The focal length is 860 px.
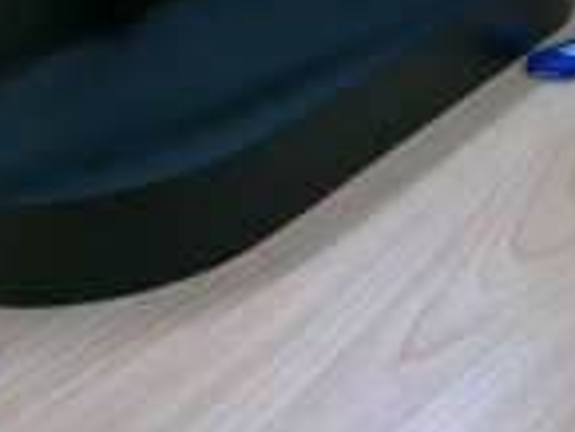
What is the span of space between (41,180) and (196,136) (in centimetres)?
5.1

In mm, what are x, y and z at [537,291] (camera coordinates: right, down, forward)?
(59, 18, 208)

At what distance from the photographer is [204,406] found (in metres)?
0.183

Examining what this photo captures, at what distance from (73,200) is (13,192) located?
0.071m

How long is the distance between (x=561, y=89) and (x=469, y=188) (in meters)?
0.064

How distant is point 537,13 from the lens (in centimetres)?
30.3

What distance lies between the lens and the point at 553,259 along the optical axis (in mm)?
217

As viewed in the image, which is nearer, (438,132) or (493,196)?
(493,196)

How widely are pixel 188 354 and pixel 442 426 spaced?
60 mm

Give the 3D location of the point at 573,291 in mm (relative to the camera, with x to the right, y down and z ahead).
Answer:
(67, 18, 207)

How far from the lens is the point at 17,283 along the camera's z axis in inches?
8.25

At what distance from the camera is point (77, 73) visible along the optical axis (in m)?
0.320

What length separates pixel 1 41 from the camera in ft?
1.041

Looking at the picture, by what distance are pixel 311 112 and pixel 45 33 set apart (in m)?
0.150

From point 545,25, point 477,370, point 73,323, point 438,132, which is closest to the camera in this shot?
point 477,370

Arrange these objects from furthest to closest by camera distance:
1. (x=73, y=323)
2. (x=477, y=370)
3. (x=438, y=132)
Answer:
(x=438, y=132) > (x=73, y=323) > (x=477, y=370)

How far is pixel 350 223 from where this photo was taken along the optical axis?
23.4cm

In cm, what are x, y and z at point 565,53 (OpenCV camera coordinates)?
(8.8, -5.1, 29.1)

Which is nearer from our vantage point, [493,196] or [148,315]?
[148,315]

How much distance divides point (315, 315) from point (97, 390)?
54mm

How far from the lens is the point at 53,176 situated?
10.42 inches

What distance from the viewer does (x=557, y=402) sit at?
7.05 inches

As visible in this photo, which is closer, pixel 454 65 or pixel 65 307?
pixel 65 307
